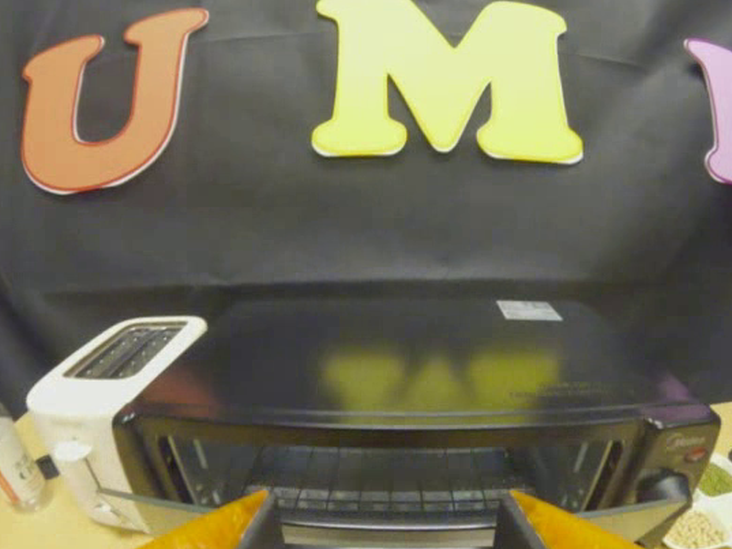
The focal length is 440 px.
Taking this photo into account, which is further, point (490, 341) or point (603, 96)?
point (603, 96)

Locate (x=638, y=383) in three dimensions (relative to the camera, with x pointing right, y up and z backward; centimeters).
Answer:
(16.1, -6.9, -21.5)

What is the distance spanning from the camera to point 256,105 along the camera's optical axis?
0.514 m

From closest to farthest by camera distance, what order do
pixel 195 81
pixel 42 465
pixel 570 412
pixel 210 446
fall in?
pixel 570 412, pixel 210 446, pixel 42 465, pixel 195 81

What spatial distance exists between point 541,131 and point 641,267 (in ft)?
0.849

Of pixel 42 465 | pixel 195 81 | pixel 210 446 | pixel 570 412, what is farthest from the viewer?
pixel 195 81

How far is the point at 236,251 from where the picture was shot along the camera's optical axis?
53.3 cm

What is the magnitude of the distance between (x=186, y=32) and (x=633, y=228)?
2.313 feet

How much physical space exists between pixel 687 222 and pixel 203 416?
2.194ft

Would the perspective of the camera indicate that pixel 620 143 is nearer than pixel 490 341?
No

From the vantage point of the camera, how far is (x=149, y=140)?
1.674ft

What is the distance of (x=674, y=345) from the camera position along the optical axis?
551 millimetres

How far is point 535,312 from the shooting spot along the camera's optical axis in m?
0.354

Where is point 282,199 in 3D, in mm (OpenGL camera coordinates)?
(-102, 108, -530)

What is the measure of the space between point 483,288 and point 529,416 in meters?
0.363

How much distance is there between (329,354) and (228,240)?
31.6 cm

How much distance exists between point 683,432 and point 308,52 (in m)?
0.599

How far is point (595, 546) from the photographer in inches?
3.39

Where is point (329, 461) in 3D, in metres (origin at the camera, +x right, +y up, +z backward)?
(-0.035, -0.186, -0.353)

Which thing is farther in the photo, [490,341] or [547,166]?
[547,166]

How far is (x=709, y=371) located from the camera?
1.817 ft

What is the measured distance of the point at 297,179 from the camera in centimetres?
52.8

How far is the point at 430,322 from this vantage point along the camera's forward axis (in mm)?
335
